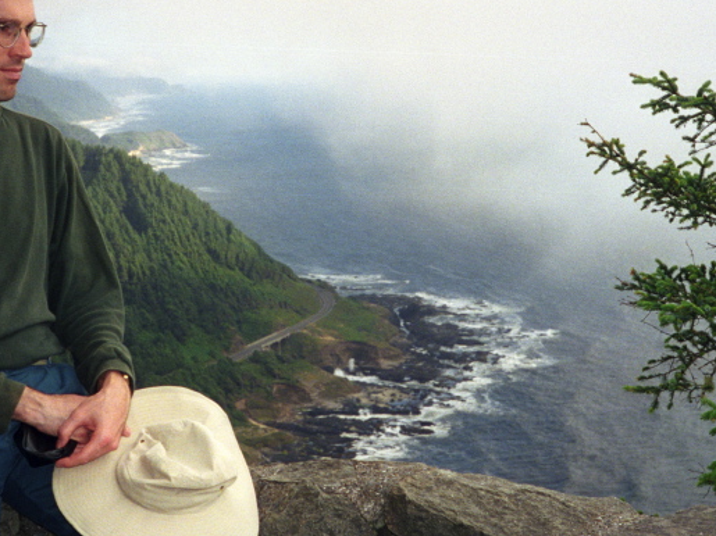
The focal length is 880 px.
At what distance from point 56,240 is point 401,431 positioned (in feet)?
210

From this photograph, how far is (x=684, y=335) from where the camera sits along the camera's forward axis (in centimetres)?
811

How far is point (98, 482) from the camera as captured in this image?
2.48 meters

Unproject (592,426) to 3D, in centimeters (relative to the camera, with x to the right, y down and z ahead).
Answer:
(1763, 1196, 6705)

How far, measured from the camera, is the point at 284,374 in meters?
73.8

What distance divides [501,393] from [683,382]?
6722 centimetres

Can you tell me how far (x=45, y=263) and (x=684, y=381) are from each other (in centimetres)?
660

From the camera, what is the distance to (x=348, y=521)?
312 centimetres

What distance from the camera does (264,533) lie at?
3124 mm

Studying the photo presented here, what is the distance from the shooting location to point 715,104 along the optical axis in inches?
353

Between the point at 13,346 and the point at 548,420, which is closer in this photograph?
the point at 13,346

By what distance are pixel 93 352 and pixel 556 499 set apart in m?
1.75

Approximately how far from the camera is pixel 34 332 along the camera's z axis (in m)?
2.73

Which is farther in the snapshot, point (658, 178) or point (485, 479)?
point (658, 178)

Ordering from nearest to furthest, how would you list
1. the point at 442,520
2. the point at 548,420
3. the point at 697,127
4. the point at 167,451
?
the point at 167,451, the point at 442,520, the point at 697,127, the point at 548,420

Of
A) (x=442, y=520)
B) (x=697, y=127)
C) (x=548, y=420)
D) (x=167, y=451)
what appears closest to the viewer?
(x=167, y=451)

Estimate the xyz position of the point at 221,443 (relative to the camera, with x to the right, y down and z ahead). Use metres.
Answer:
(-0.39, 0.50, 2.53)

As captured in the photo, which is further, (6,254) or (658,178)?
(658,178)

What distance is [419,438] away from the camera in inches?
2544

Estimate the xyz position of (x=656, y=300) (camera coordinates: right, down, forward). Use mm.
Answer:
(2720, 296, 8125)

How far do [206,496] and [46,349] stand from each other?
777mm

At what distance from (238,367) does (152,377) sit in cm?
991

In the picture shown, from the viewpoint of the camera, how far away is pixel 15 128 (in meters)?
2.76
